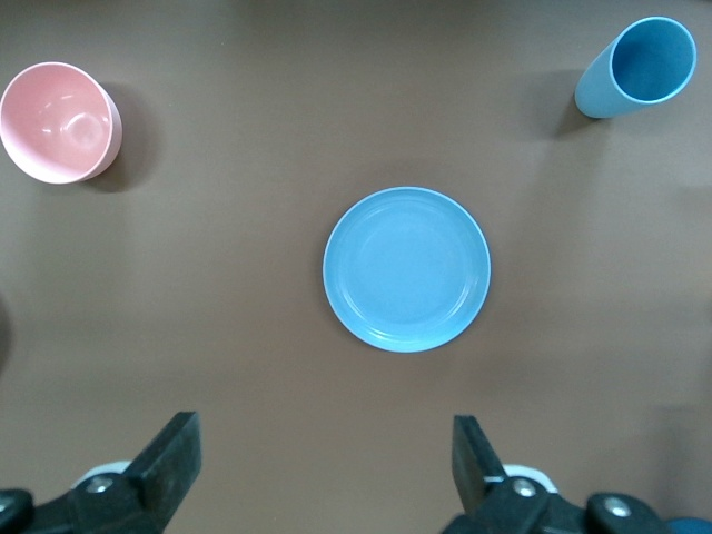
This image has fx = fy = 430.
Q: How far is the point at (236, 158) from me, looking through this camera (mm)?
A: approximately 534 mm
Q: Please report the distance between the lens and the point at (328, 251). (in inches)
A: approximately 20.8 in
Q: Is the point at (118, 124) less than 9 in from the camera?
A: no
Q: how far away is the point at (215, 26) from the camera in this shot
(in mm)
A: approximately 521 mm
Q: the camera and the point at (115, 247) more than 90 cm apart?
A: no
